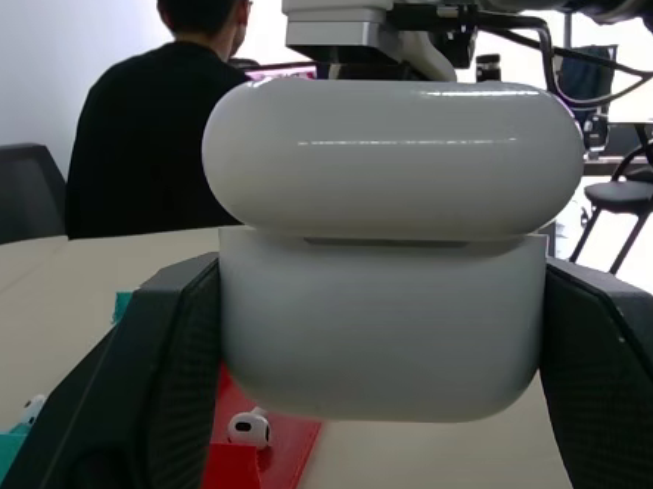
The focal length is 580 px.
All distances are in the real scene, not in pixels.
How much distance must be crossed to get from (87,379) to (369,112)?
0.05m

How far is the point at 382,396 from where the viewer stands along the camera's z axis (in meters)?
0.09

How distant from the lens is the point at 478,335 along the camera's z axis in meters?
0.08

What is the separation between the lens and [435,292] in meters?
0.08

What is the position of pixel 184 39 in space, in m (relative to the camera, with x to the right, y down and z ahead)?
(-0.238, -0.347, 0.973)

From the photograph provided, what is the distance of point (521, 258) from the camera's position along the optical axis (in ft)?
0.28

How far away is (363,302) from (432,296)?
10 mm

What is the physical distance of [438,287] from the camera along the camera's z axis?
84 millimetres

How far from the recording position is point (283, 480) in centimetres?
26.5

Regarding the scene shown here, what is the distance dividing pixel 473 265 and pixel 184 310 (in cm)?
4.1

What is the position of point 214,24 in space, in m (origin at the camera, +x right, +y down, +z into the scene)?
(-0.187, -0.369, 0.964)

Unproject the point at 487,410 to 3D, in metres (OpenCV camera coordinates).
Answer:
(0.024, 0.025, 0.087)

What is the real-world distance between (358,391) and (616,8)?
13.72 inches

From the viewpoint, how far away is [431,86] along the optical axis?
0.273 ft

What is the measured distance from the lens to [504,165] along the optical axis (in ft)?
0.25

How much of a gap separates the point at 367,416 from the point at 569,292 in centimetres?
3.6

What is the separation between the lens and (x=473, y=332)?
0.08 m

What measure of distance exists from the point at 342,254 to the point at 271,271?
1.1cm
